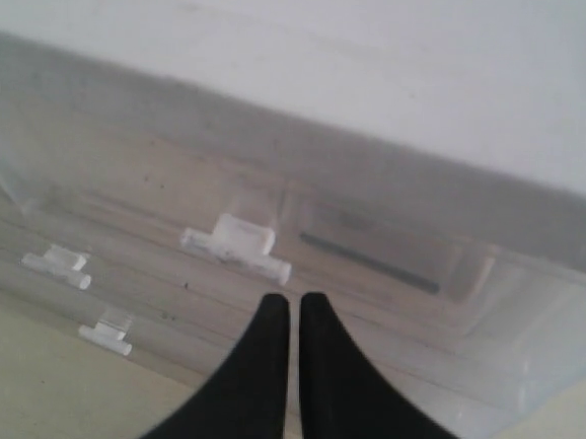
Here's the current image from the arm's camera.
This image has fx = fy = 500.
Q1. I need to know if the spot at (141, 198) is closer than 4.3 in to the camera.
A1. no

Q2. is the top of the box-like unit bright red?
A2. No, the top is white.

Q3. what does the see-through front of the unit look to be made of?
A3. clear plastic

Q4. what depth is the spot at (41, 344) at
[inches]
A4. I'd estimate 11.9 in.

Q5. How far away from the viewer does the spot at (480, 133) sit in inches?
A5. 2.9 in from the camera.

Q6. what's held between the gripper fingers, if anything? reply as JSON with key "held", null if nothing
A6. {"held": null}

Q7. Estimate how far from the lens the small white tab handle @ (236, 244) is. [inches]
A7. Roughly 5.0 in from the viewpoint.

